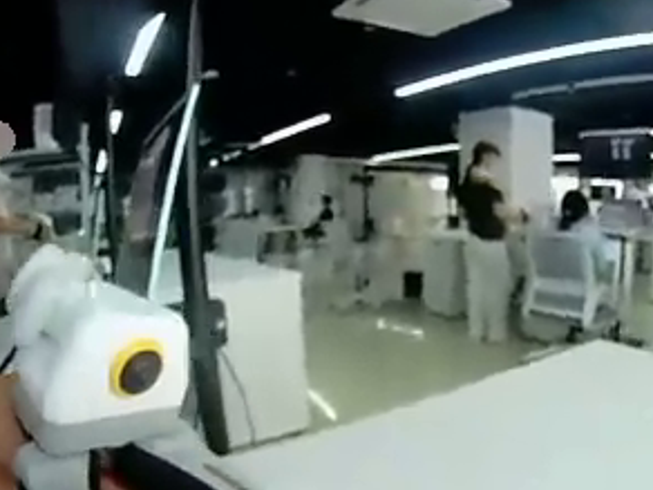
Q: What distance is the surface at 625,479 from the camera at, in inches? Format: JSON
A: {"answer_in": 14.1}
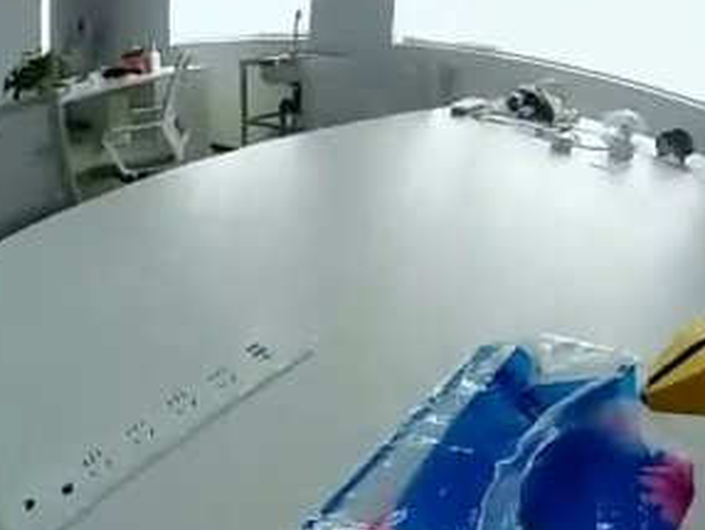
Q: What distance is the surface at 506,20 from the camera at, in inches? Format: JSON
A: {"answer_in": 88.8}
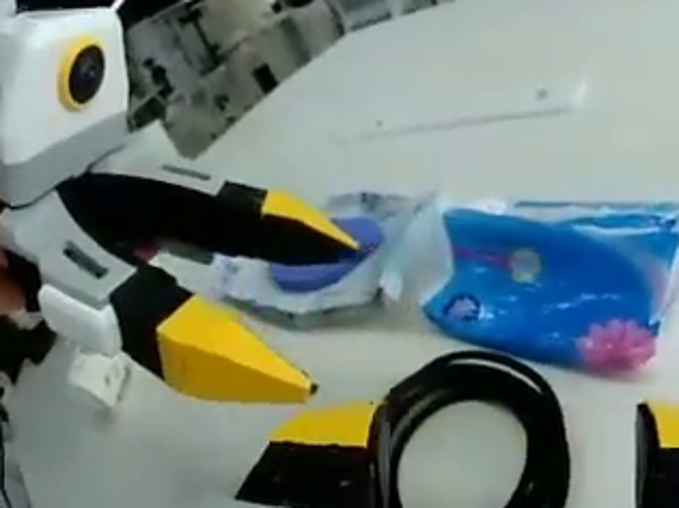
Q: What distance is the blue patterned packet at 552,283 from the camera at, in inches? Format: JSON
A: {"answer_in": 8.4}
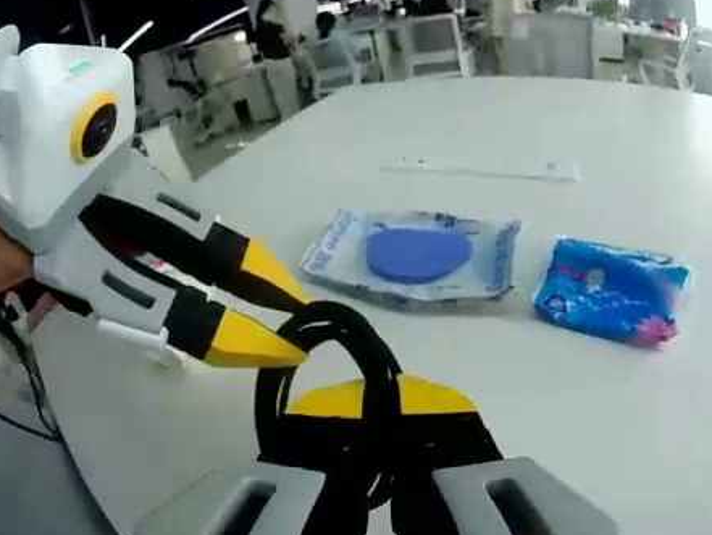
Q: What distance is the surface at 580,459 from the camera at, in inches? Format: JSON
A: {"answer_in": 6.1}
